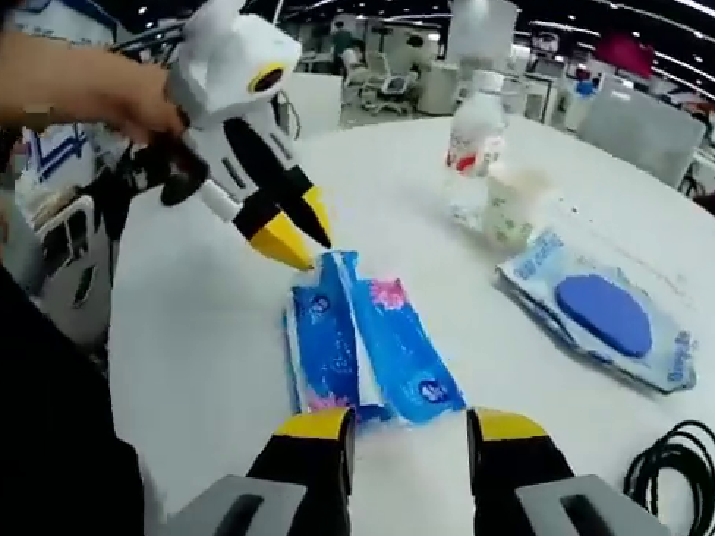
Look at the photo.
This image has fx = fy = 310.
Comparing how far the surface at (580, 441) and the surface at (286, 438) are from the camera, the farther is the surface at (580, 441).
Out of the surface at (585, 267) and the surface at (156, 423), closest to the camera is the surface at (156, 423).
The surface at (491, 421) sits nine centimetres from the camera.
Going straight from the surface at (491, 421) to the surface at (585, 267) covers twenty-seven centimetres.
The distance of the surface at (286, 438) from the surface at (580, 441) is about twenty centimetres.
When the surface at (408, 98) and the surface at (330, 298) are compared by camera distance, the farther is the surface at (408, 98).
